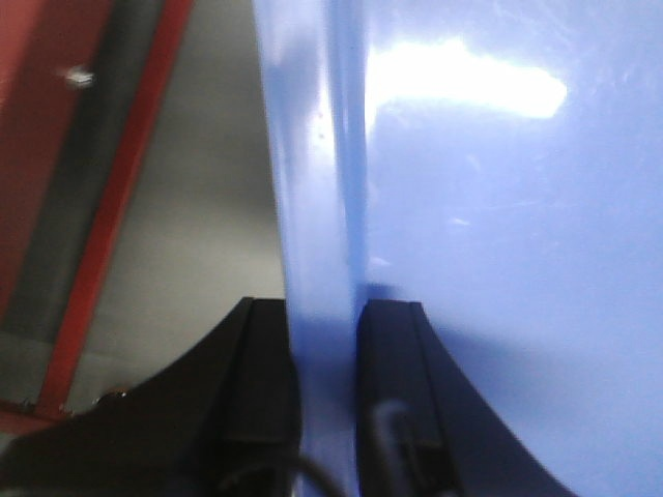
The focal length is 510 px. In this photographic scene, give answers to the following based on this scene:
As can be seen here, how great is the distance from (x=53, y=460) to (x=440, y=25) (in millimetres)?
110

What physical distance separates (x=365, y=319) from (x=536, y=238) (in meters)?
0.05

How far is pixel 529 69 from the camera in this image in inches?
4.69

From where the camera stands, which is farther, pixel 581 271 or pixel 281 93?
pixel 581 271

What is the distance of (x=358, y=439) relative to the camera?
0.09 m

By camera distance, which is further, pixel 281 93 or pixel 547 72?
pixel 547 72

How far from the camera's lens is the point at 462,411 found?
0.08 m

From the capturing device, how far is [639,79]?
120 mm

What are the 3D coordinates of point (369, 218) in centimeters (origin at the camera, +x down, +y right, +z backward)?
(-0.2, 1.3, -13.0)

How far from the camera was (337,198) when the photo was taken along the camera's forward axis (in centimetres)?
9.4

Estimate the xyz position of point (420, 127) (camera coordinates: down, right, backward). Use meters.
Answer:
(-0.024, 0.024, -0.124)

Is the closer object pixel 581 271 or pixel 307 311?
pixel 307 311

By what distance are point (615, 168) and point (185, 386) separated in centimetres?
11.1

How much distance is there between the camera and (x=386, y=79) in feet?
0.40

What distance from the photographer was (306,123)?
89 mm

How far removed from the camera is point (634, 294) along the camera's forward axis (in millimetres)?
132

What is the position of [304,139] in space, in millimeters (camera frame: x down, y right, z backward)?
(-15, -3, -90)

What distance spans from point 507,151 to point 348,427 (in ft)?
0.24

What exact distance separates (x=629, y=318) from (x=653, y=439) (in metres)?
0.04

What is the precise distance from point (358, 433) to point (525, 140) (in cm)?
7.9

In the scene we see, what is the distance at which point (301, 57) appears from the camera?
8.7 cm
